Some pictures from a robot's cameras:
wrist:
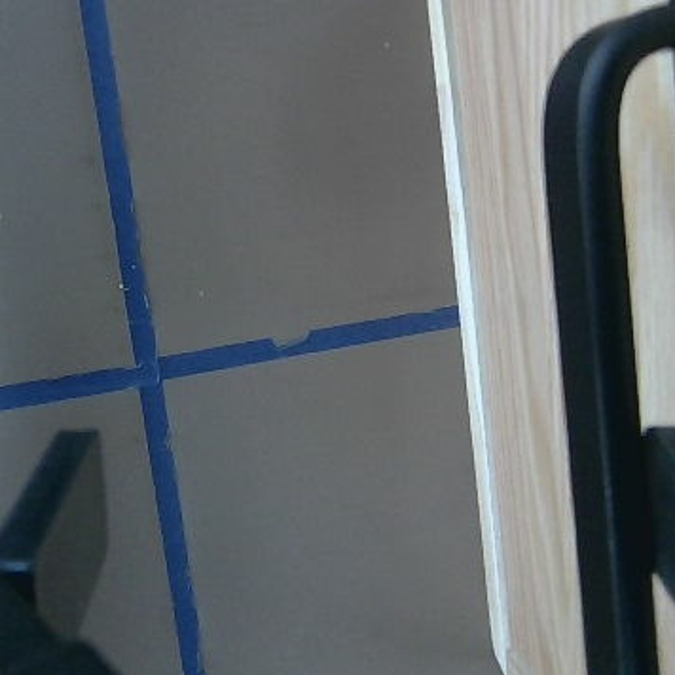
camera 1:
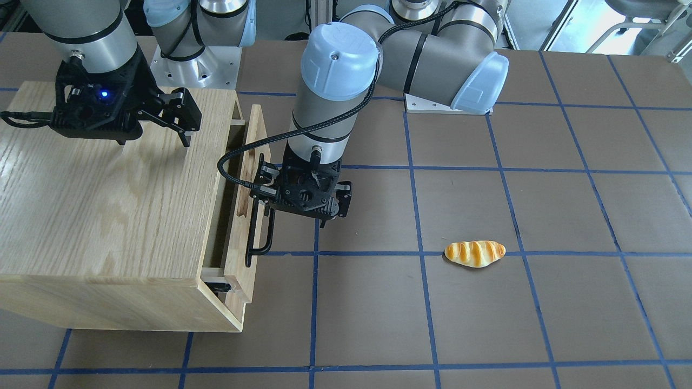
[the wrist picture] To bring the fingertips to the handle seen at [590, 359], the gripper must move 3.5 cm to the right, 2.2 cm up and 1.2 cm back.
